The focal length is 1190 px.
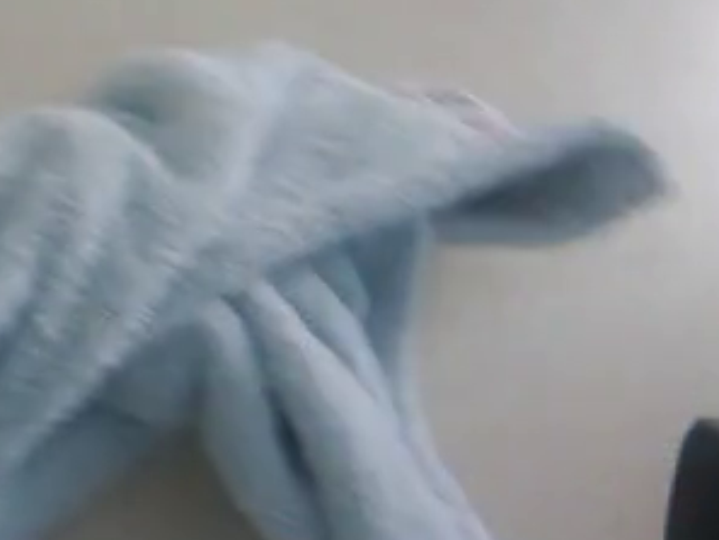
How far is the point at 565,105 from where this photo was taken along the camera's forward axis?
473mm

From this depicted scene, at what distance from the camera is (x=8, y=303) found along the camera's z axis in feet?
0.84

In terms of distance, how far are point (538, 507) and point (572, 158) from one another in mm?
114

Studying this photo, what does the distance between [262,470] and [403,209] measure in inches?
3.92

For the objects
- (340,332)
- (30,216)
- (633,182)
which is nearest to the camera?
(30,216)

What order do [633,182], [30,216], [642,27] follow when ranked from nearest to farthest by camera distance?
[30,216] → [633,182] → [642,27]

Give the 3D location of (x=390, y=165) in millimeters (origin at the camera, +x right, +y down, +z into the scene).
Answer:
(9, -32, 363)

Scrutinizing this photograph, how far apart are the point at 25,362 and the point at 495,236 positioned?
0.19 m

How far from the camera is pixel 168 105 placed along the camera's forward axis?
13.77 inches

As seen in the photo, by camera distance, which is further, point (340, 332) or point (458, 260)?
point (458, 260)

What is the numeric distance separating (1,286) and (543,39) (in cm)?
28.7

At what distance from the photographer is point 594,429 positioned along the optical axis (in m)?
0.42

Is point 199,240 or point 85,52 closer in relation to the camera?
point 199,240

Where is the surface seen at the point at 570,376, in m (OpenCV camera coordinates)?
(0.073, 0.037, 0.423)

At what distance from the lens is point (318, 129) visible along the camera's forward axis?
1.196ft

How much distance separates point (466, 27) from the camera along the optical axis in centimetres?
46.3

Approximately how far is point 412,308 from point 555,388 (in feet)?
0.20

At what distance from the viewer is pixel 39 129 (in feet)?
0.94

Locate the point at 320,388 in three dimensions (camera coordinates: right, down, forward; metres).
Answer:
(-0.010, 0.030, 0.306)

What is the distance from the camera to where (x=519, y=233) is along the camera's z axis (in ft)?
1.34

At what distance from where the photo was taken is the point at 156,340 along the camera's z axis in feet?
0.95

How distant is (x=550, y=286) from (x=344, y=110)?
0.363 feet

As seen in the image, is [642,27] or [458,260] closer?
[458,260]
